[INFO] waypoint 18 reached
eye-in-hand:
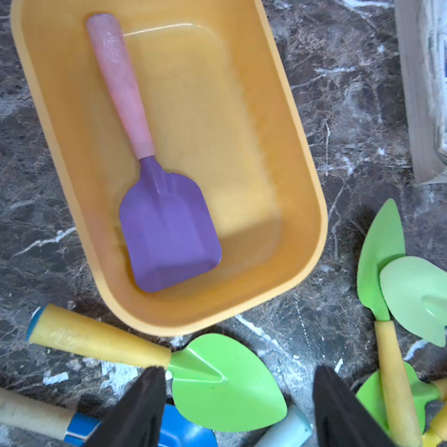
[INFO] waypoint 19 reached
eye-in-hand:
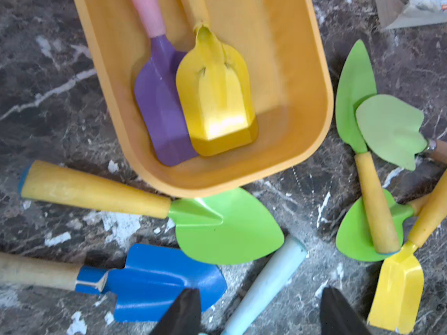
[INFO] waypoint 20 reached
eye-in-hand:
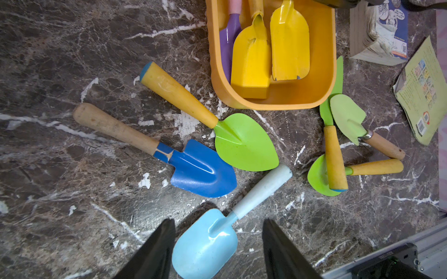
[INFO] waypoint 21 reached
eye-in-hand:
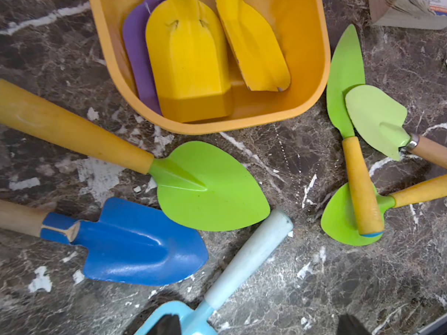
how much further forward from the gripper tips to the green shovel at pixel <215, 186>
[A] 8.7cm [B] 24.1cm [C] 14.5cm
[C] 14.5cm
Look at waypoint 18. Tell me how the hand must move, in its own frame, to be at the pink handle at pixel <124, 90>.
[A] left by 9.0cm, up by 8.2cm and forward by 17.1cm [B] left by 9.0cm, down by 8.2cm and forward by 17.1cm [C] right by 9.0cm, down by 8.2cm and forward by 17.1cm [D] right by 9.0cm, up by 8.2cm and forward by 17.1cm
[A] left by 9.0cm, up by 8.2cm and forward by 17.1cm
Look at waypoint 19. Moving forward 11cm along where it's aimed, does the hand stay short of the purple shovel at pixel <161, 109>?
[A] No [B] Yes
[B] Yes
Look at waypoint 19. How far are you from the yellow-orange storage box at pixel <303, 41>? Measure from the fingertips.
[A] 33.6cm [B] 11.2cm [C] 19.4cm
[C] 19.4cm
